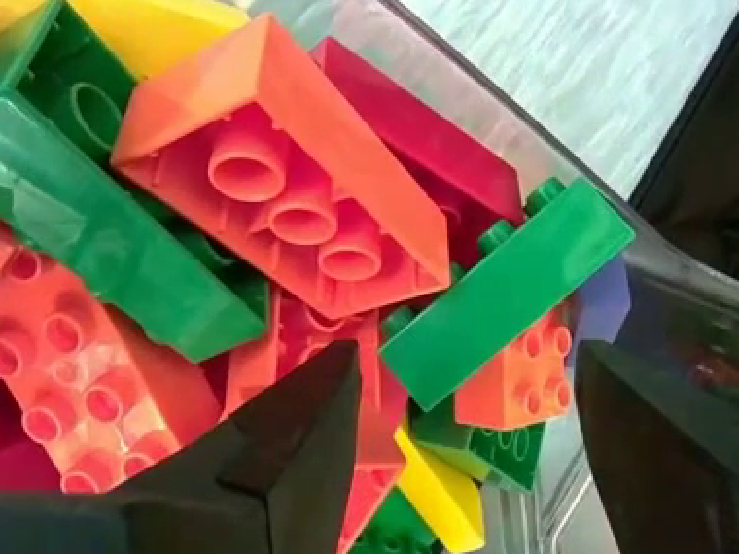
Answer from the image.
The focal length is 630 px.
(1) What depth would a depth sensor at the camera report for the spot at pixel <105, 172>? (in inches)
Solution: 4.3
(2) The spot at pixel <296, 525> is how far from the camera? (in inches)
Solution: 2.8
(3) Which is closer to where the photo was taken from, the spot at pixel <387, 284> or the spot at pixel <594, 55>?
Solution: spot at pixel <387, 284>
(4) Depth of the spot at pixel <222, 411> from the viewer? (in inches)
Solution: 5.9
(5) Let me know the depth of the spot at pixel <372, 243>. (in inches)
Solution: 5.0
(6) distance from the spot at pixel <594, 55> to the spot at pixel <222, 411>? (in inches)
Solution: 8.2
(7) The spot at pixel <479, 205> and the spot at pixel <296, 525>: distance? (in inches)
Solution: 3.8
